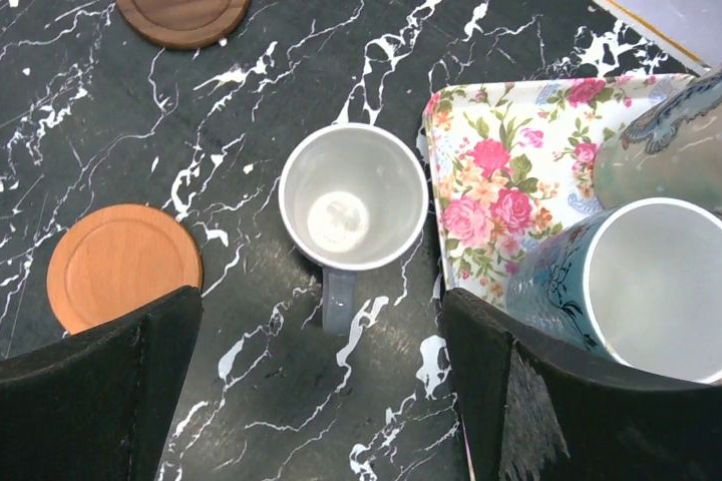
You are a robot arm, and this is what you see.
- Which way, up or down in the image, would the larger paisley mug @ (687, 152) have to slide to end up at the wooden coaster @ (126, 258)?
- Down.
- Which direction, right or left, gets the wooden coaster @ (126, 258) over to the floral tray @ (516, 134)?
- Right.
- Given that the floral tray @ (516, 134) won't move, must the larger paisley mug go left or right to reach it?
- Left.
- For moving the floral tray @ (516, 134) to the wooden coaster @ (126, 258), state the direction in the image: up or down.
- Down.
- Would the fingertips overshoot the floral tray @ (516, 134) if the gripper advanced 0.39 metres? Return a boolean.
- True
